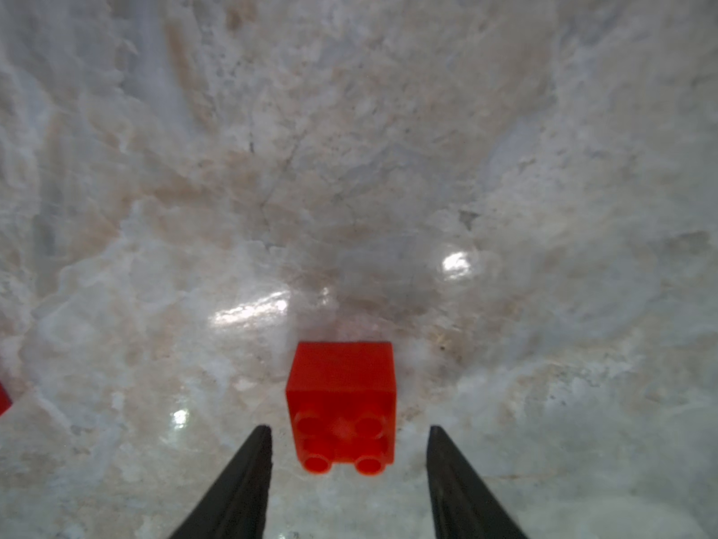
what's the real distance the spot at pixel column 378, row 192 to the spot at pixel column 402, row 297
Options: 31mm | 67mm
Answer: 31mm
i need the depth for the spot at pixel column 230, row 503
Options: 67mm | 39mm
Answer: 67mm
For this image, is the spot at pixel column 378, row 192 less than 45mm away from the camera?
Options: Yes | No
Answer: No
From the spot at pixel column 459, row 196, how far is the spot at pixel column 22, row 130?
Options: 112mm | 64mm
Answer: 112mm
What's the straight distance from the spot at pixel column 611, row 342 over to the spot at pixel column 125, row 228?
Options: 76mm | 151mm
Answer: 151mm
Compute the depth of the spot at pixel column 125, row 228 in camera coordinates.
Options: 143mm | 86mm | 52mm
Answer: 86mm
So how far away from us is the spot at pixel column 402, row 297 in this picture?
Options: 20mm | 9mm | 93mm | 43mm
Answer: 93mm
